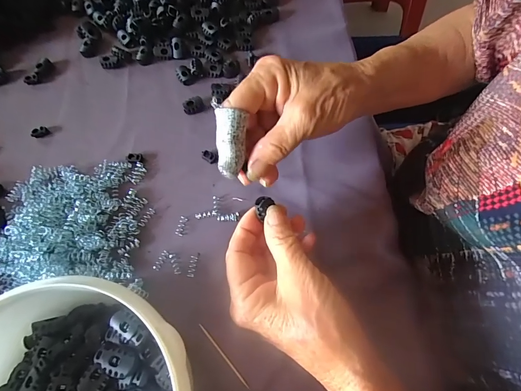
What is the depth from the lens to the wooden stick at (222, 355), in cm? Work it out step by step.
Edges: (199, 323), (249, 389)
Real size across the view ≈ 6.7 cm
Size in pixels = √((249 − 199)² + (389 − 323)²) = 83 px
Focal length ≈ 310 px
Distance = focal length × real size / size in pixels = 310 × 6.7 / 83 = 25.0 cm
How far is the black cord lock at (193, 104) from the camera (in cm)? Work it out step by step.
Edges: (183, 110), (204, 102)
Real size across the view ≈ 2.4 cm
Size in pixels = √((204 − 183)² + (110 − 102)²) = 22 px
Distance = focal length × real size / size in pixels = 310 × 2.4 / 22 = 33.8 cm
